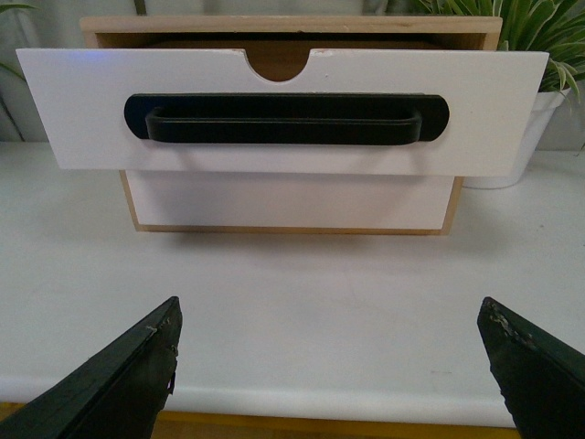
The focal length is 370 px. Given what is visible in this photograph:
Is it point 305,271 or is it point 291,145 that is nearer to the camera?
point 291,145

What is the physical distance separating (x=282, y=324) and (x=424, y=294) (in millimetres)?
129

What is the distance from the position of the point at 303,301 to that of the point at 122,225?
0.243 metres

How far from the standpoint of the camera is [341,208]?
389 mm

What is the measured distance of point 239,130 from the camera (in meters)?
0.208

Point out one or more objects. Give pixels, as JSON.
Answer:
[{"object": "drawer", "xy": [275, 147]}]

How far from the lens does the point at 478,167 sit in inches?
9.76

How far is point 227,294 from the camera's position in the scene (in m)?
0.320

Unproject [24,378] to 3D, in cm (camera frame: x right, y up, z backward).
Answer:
(-18.6, -10.7, -24.9)

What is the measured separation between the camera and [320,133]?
0.206 metres

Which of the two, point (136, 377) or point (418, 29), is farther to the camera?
point (418, 29)

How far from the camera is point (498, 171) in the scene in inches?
9.78

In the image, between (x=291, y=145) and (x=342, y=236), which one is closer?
(x=291, y=145)

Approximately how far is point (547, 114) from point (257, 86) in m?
0.405

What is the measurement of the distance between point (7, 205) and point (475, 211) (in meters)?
0.599

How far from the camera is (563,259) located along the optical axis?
1.198ft

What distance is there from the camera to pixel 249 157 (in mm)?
251

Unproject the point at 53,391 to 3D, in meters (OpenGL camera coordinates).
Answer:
(-0.043, -0.030, -0.065)
